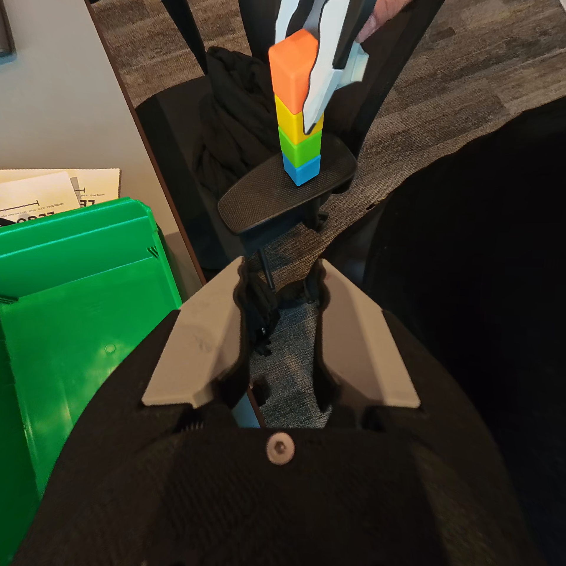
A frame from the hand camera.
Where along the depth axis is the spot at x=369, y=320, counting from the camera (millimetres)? 88mm or so.
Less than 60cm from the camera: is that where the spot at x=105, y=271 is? yes
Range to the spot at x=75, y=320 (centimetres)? Depth: 25.9cm.
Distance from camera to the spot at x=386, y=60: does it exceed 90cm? no
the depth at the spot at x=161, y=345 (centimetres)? It's roughly 7.8cm from the lens.
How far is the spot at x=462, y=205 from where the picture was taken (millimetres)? Depth: 176mm.
